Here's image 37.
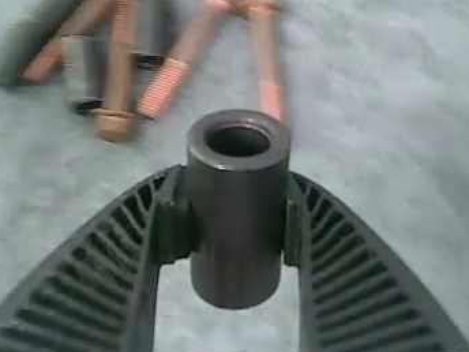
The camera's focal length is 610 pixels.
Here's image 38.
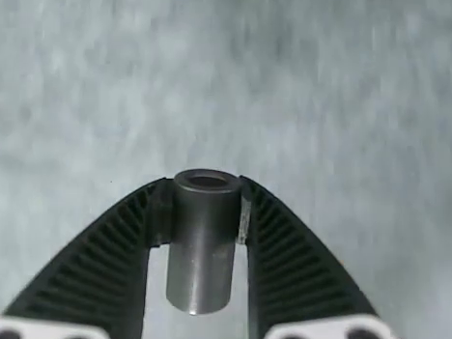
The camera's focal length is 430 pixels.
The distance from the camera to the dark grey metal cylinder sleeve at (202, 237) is 116 mm.
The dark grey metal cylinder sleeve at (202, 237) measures 18 mm across.
